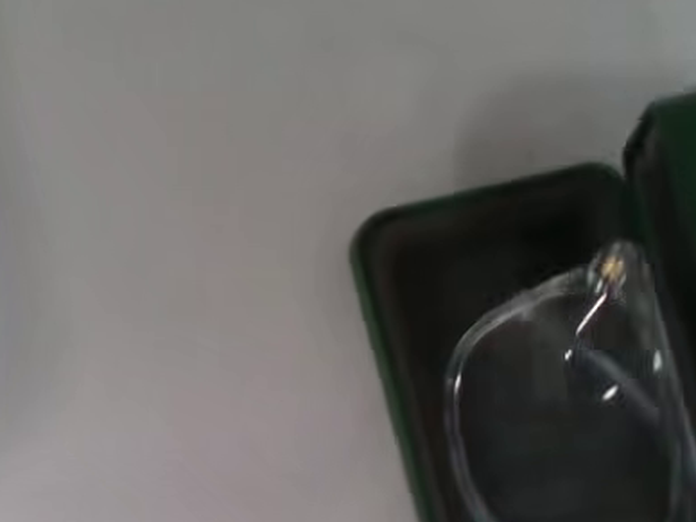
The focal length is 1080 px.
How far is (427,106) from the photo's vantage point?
0.875 feet

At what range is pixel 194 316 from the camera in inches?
10.00

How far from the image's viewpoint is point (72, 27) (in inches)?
10.26

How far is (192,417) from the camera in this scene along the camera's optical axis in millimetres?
251

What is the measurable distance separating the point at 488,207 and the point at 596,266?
0.088ft

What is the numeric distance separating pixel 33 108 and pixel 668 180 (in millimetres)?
146

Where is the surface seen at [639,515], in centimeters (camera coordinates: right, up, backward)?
(6.3, -5.5, -23.7)

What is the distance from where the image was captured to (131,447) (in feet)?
0.814

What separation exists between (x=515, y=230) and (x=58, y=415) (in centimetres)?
11.3

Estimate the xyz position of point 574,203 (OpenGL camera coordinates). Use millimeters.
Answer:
(51, 13, -251)

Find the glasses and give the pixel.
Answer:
[571,435]

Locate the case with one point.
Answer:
(399, 327)

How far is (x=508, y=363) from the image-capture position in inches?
9.62

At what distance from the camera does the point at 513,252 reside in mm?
249

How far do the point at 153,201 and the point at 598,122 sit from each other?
0.110 metres

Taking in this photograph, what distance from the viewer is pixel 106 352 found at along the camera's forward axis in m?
0.251
